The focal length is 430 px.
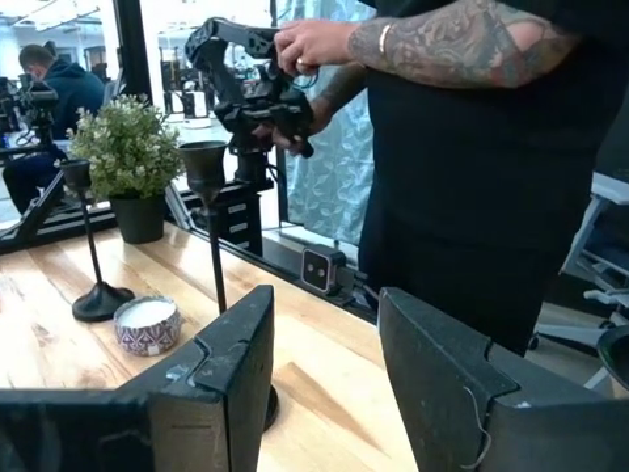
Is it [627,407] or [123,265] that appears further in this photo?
[123,265]

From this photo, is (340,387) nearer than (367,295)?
Yes

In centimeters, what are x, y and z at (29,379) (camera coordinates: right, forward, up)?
(-25.9, 36.6, -13.1)

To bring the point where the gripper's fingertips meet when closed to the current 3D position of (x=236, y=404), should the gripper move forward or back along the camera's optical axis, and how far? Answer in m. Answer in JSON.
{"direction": "back", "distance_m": 0.046}

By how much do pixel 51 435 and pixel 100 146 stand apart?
0.624m

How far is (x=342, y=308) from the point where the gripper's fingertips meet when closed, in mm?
380

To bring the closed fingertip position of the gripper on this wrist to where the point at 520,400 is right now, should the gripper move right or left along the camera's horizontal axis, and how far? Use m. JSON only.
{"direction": "right", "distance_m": 0.024}

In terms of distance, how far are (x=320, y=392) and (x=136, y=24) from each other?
679mm

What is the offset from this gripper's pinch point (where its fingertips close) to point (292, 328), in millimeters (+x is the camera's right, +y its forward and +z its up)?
(-27, 337, -77)

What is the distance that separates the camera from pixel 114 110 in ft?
1.932

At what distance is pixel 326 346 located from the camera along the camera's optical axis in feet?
1.366

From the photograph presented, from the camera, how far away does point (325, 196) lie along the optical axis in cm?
284.9

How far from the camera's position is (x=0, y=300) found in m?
0.501

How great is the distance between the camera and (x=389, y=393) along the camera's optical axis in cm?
35.5

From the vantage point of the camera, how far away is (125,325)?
390 mm

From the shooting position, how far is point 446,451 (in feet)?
0.238

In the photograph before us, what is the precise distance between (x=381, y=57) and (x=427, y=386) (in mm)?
498

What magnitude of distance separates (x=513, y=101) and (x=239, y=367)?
50.4 centimetres

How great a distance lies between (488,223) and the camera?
21.59 inches

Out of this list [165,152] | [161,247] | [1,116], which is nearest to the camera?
[165,152]

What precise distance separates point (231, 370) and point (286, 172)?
9.851 ft

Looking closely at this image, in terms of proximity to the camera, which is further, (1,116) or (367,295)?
(1,116)

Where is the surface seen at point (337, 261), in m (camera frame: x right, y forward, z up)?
(0.025, 0.493, -0.030)

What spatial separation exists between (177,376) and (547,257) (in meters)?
0.590

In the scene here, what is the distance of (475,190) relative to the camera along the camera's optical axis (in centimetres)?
53.9

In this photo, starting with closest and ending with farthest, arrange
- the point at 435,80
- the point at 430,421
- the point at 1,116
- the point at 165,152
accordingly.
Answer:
1. the point at 430,421
2. the point at 435,80
3. the point at 165,152
4. the point at 1,116

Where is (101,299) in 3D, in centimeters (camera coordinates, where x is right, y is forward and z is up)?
(-24.5, 47.1, -7.3)
